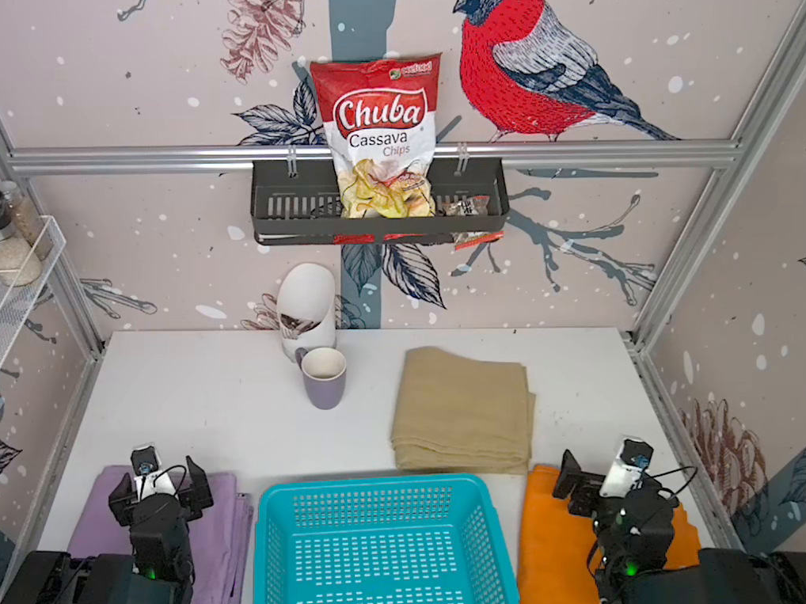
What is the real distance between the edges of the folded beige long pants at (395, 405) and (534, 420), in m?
0.255
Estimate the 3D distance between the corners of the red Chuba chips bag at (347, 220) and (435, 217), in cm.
13.6
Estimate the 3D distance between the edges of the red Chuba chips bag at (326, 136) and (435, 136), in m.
0.159
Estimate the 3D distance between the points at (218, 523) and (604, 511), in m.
0.580
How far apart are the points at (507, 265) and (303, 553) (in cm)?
70.0
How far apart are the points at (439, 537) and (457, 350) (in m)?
0.438
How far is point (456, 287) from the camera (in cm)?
121.3
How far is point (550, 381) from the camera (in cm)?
118.1
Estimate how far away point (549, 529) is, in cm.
92.2
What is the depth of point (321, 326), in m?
1.096
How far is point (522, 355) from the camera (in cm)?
121.6
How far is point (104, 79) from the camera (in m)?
0.875
